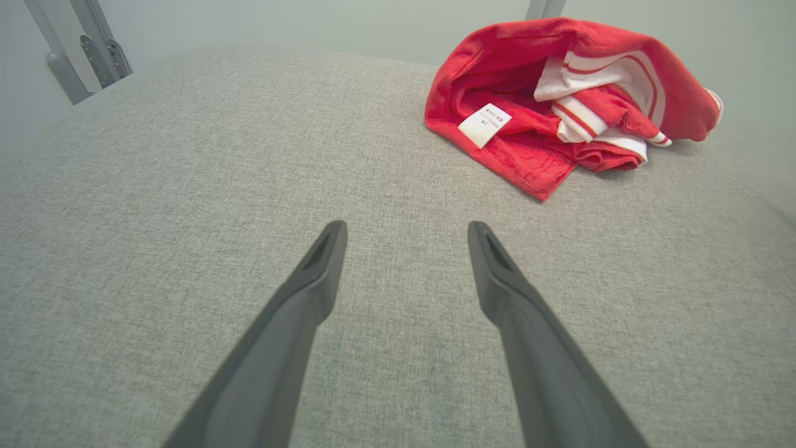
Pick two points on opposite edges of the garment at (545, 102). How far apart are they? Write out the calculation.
Real span: about 18.0 cm
Edge pixels: (447, 138), (675, 56)
Span in pixels = sqrt((675 - 447)^2 + (138 - 56)^2) = 242 px
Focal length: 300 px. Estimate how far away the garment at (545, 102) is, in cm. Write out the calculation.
Depth = focal length * real span / span in pixels = 300 * 18.0 / 242 = 22.3 cm
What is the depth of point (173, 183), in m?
0.193
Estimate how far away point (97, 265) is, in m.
0.152
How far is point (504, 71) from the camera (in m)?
0.244
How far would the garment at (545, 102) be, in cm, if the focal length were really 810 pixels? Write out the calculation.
Depth = focal length * real span / span in pixels = 810 * 18.0 / 242 = 60.2 cm
